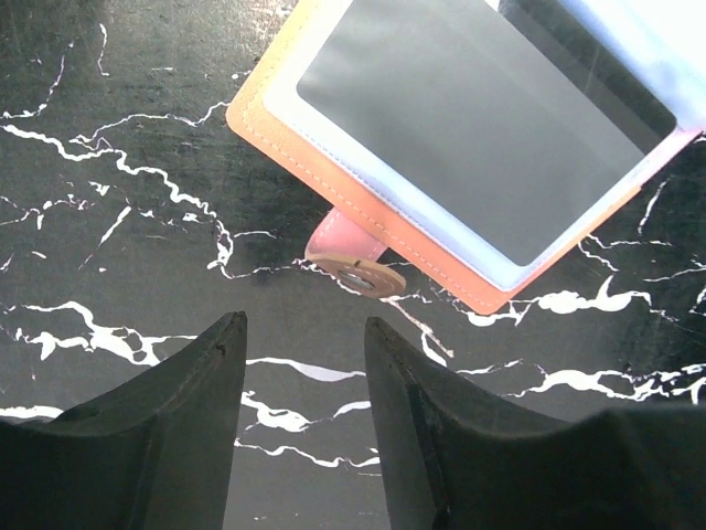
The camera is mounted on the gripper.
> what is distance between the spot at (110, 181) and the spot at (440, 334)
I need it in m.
0.120 m.
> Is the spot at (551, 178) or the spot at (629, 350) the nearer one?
The spot at (551, 178).
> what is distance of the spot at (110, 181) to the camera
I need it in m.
0.143 m.
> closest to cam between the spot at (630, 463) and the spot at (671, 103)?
The spot at (630, 463).
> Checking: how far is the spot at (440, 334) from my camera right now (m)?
0.169 m.
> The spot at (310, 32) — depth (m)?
0.119 m.
